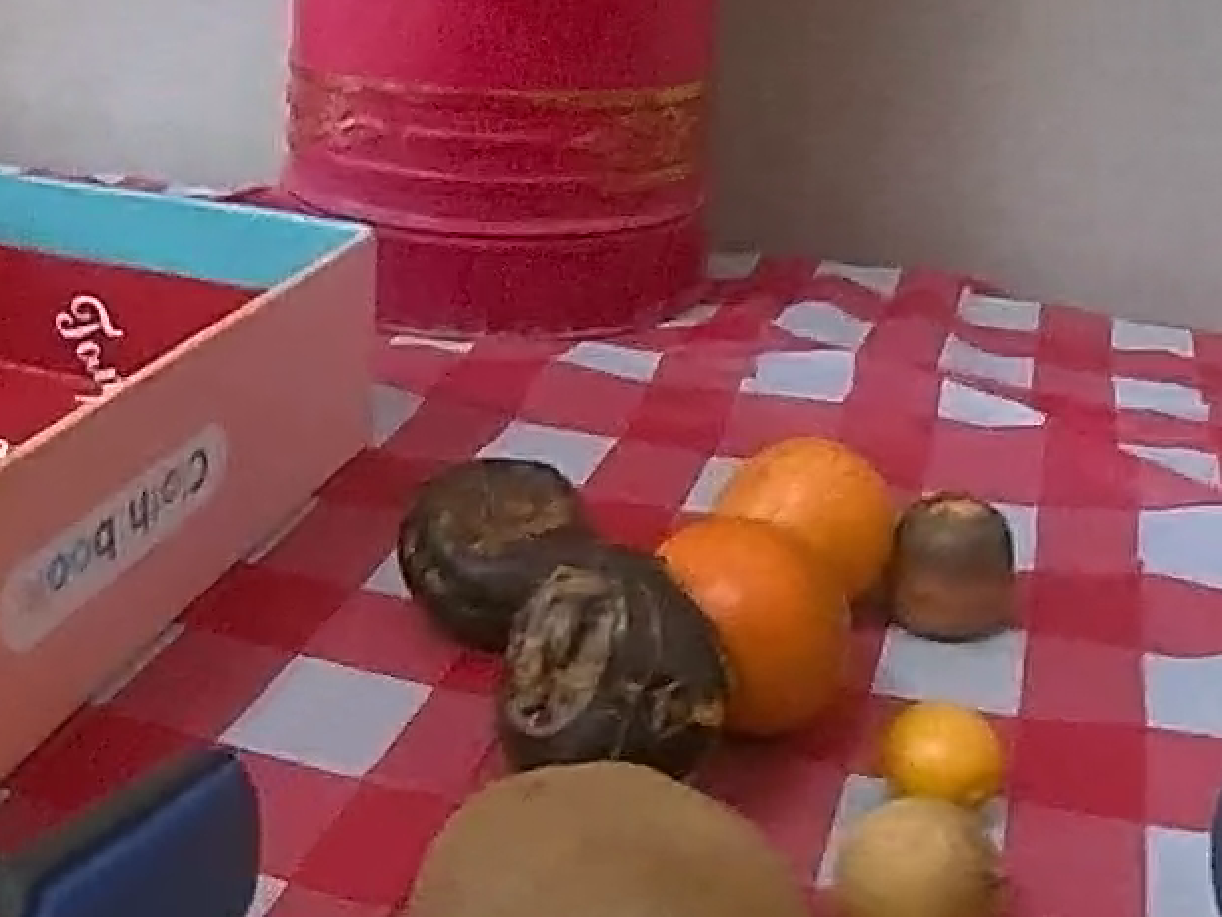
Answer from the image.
With a depth crop keeping only points closer than some threshold, which of the small pale round fruit at [913, 874] or the small brown fruit at [957, 562] could be kept while the other is removed?
the small pale round fruit
If the robot shifts sideways to the camera's left, does it go toward or away from the small pale round fruit at [913, 874]?
away from
Zoomed in at the top of this image and scrolling down, which of the small brown fruit at [957, 562] or the small pale round fruit at [913, 874] comes into view first?
the small brown fruit
If the gripper ignored the item closer to the image's bottom edge, which of the small pale round fruit at [913, 874] or the small brown fruit at [957, 562] would it pick?
the small brown fruit
